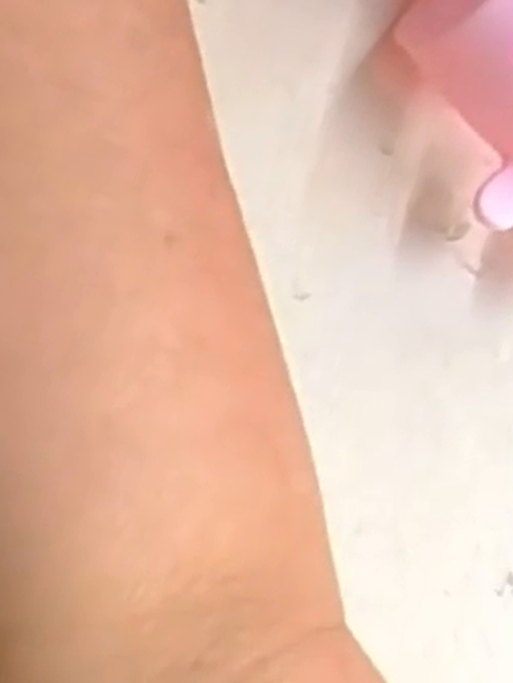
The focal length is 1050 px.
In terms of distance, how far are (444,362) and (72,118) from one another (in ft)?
0.264

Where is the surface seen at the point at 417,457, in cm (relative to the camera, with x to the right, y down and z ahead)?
(2.5, 1.8, 16.3)

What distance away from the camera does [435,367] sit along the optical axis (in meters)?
0.166

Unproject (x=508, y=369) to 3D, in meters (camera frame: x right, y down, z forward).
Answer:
(0.041, 0.004, 0.167)

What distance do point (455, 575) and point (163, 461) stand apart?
0.076 m

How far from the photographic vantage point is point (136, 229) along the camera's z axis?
0.109m

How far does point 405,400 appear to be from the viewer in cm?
16.5

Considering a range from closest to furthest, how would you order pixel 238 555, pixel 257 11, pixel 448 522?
pixel 238 555 < pixel 448 522 < pixel 257 11

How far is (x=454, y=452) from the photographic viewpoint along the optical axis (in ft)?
0.537

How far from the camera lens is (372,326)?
0.551 ft

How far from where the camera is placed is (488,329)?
0.553ft

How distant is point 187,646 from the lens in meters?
0.094

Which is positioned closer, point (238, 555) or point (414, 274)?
point (238, 555)

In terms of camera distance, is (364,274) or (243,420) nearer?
(243,420)

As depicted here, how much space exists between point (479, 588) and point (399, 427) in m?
0.028

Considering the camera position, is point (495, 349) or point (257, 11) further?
point (257, 11)

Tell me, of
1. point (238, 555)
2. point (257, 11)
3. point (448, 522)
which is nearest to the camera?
point (238, 555)

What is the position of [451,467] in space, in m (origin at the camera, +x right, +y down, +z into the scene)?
(0.031, 0.020, 0.163)

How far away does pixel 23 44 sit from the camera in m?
0.109

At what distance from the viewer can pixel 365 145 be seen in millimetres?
175
